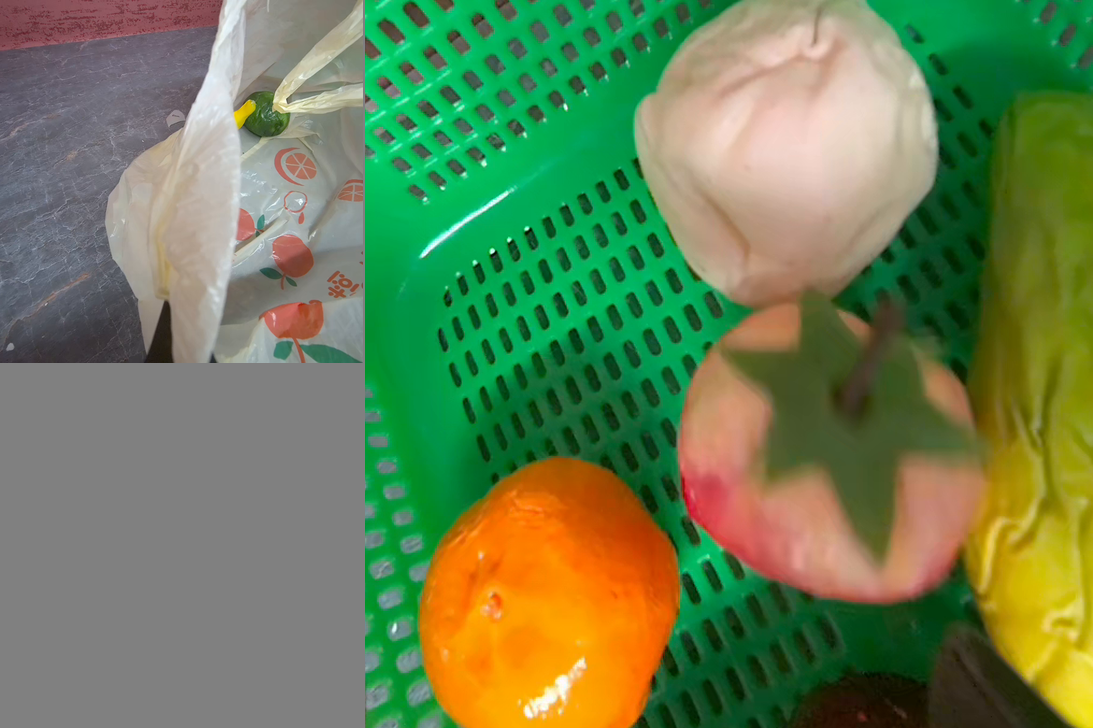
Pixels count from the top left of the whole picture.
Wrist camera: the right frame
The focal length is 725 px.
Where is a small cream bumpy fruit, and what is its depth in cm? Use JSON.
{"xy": [787, 135], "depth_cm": 14.4}
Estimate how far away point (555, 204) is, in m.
0.225
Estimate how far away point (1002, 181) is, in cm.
15.9
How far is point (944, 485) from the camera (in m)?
0.125
